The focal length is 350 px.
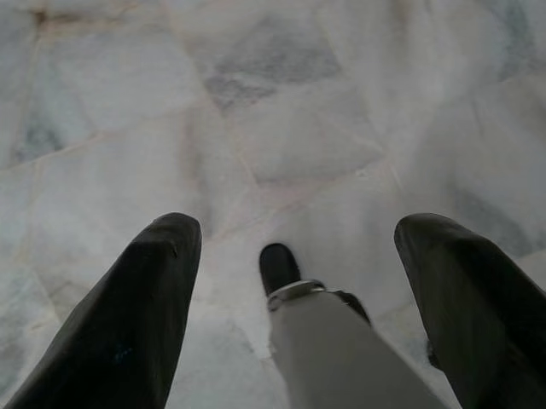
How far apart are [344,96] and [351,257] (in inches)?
12.00

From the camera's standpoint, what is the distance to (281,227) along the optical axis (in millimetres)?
649

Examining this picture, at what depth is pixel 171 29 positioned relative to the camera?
66.0 centimetres

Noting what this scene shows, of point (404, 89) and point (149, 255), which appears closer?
point (149, 255)

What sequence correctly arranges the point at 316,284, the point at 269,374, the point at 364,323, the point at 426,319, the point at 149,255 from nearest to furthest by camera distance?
the point at 149,255
the point at 426,319
the point at 364,323
the point at 316,284
the point at 269,374

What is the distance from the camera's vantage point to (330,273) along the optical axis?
2.121 feet

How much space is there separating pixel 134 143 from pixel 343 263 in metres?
0.454

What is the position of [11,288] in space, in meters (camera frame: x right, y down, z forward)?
(-0.499, 0.158, 0.652)

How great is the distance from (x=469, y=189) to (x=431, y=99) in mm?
187

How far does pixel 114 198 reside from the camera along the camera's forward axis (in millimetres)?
653

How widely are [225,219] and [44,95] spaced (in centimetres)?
42.2

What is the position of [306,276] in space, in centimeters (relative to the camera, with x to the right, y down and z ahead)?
(5.7, 13.4, 64.5)

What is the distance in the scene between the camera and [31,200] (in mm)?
654

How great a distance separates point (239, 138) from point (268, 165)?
0.075m

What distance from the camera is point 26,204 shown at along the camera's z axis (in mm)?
654

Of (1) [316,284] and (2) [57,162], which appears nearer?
(1) [316,284]

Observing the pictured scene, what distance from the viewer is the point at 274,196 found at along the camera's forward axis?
651 millimetres

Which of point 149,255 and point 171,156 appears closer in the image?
point 149,255

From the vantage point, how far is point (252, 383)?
0.643 m

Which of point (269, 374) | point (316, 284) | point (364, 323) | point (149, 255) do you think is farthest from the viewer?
point (269, 374)

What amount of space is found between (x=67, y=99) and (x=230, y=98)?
12.29 inches

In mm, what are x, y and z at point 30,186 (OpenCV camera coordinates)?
(-467, -35, 654)

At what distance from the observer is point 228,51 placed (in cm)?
65.8
